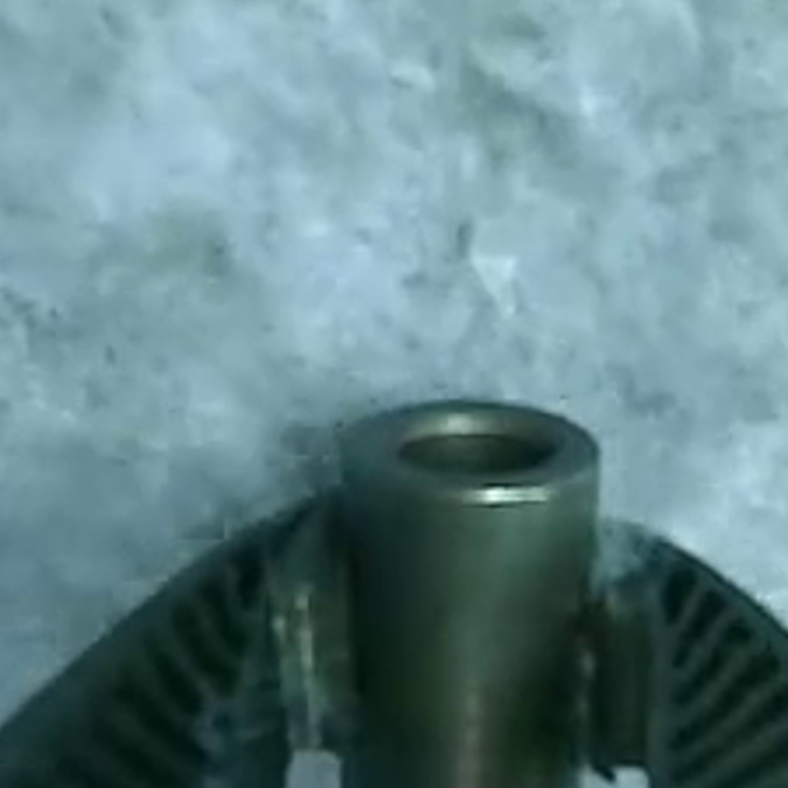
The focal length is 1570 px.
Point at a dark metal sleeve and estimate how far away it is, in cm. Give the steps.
Pixel: (471, 502)
Edge pixels: (355, 670), (579, 670)
Apparent size = 579 − 355 = 224 px
Real size ≈ 1.6 cm
Depth = focal length × real size / apparent size = 1570 × 1.6 / 224 = 11.2 cm
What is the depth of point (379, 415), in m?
0.122
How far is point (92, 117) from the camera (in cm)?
11.8
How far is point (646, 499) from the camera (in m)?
0.129
